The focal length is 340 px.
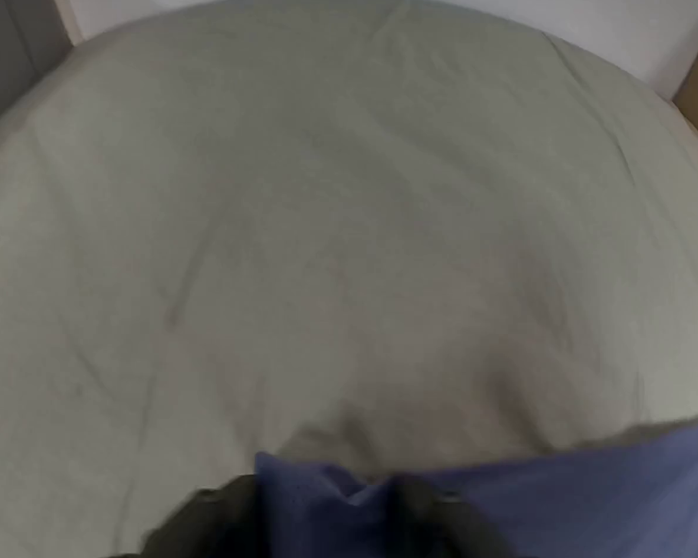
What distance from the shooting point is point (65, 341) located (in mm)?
132

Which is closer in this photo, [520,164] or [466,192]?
[466,192]

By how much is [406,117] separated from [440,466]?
239mm

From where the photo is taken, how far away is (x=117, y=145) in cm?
22.5

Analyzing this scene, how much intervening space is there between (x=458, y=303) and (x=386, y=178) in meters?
0.09

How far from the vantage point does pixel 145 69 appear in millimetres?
328

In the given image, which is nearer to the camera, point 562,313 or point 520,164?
point 562,313

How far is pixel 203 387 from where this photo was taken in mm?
126

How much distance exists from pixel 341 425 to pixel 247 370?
4.5 centimetres

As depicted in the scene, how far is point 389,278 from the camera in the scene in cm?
16.0

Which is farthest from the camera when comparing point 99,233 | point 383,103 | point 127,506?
point 383,103

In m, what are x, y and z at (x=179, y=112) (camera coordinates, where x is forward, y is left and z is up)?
(0.248, 0.143, 0.152)

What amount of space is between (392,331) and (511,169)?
16.2 centimetres

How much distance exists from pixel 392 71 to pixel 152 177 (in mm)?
245

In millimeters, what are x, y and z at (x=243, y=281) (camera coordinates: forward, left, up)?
(155, 50, 0)

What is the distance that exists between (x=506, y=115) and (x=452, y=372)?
256 mm

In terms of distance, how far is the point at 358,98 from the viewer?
25.9 centimetres

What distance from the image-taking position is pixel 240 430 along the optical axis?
0.12 m

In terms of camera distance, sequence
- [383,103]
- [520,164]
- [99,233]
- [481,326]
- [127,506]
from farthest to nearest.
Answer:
[383,103], [520,164], [99,233], [481,326], [127,506]

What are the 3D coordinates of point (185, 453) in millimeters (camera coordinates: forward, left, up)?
(110, 66, -68)

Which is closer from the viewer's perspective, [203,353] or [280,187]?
[203,353]

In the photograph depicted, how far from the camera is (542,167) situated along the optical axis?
228mm

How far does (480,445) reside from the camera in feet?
0.39
